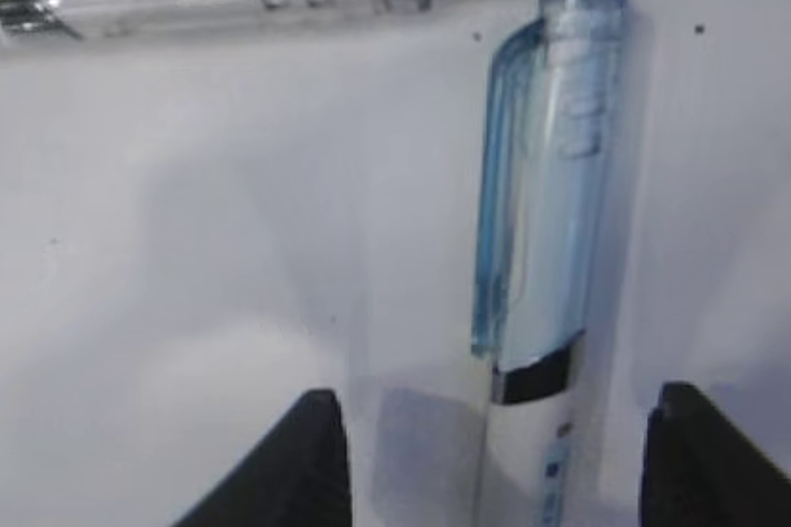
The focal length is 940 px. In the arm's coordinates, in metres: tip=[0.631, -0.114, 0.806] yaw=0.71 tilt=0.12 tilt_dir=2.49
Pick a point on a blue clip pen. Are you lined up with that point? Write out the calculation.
Blue clip pen: pixel (556, 69)
Spot straight below the gripper: (492, 410)
Error right in the picture ≈ 0.007 m
Error up in the picture ≈ 0.044 m
Picture right, in the arm's axes = (cos(yaw), sin(yaw)) = (cos(0.71), sin(0.71)) = (0.758, 0.652)
Picture up, in the arm's axes = (-sin(yaw), cos(yaw)) = (-0.652, 0.758)
Move = error right × picture right + error up × picture up = 0.007 × (0.758, 0.652) + 0.044 × (-0.652, 0.758) = (-0.023, 0.038) m
Goal = tip + move = (0.631, -0.114) + (-0.023, 0.038) = (0.608, -0.076) m
Distance to move = √((-0.023)² + 0.038²) = 0.044 m
Lined up (within 0.02 m)? 0.044 ≥ 0.02, so no
